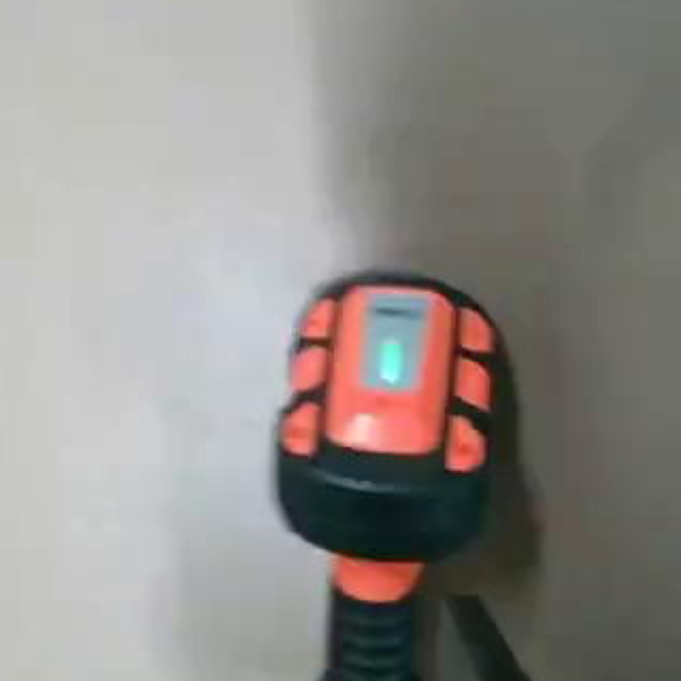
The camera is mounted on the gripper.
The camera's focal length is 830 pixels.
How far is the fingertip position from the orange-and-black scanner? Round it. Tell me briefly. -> Close to 12 centimeters.
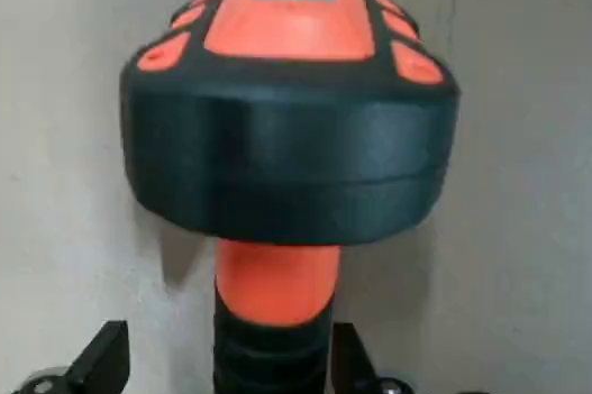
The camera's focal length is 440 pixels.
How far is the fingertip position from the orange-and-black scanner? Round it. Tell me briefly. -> Close to 11 centimeters.
